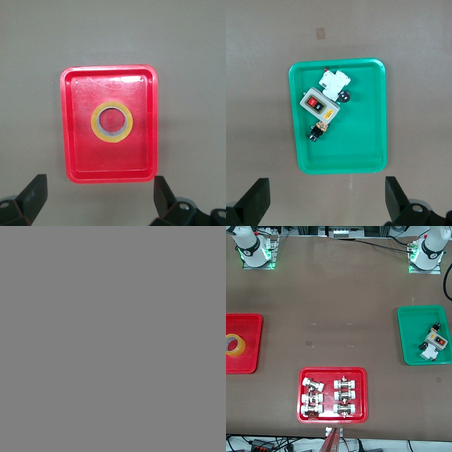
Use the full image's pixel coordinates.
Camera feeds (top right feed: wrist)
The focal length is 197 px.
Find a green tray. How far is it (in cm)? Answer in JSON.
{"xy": [370, 135], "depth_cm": 58.6}
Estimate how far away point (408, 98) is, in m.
0.562
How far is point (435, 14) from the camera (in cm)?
51.6
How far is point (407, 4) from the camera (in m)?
0.514
